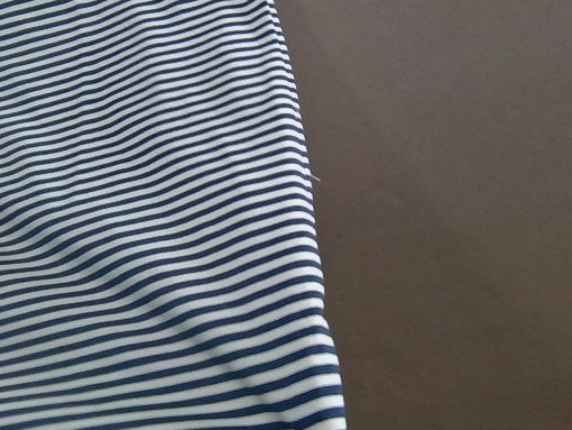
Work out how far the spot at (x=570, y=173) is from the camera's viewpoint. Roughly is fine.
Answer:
It's about 25 centimetres away.
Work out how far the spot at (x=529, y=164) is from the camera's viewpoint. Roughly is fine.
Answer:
It's about 25 centimetres away.
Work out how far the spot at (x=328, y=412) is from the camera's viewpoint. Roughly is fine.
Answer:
It's about 19 centimetres away.
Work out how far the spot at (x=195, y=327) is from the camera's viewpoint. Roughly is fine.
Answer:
It's about 22 centimetres away.
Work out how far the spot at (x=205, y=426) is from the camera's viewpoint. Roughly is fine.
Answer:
It's about 20 centimetres away.
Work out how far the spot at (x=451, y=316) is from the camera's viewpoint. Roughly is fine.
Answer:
It's about 25 centimetres away.
